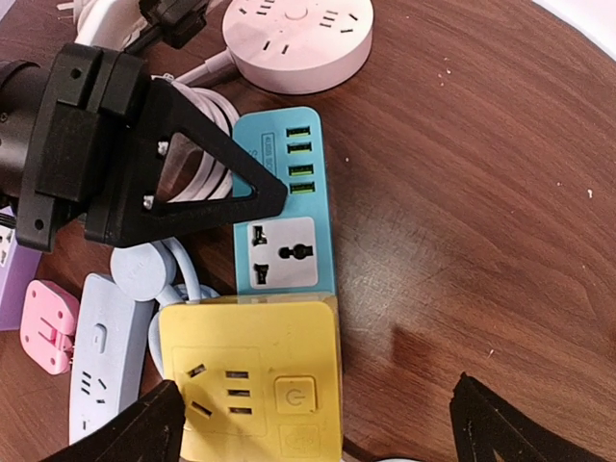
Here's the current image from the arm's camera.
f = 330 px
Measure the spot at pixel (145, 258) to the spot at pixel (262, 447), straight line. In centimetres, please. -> 11.4cm
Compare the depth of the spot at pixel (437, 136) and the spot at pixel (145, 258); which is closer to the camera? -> the spot at pixel (145, 258)
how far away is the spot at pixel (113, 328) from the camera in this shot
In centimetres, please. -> 16.4cm
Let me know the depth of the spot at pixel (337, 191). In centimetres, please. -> 19.2cm
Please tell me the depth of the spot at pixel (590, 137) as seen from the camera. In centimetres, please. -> 18.2cm
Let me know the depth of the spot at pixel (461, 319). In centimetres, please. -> 17.6cm
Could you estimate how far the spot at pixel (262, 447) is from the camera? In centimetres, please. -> 9.0cm
